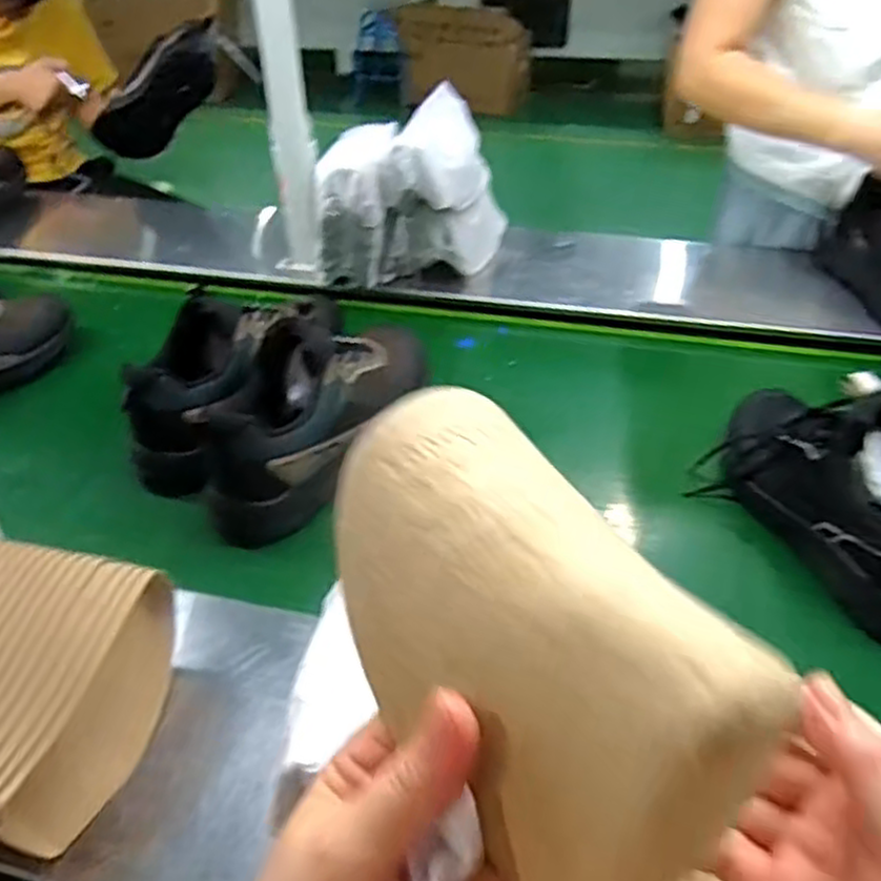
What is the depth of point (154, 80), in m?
1.434
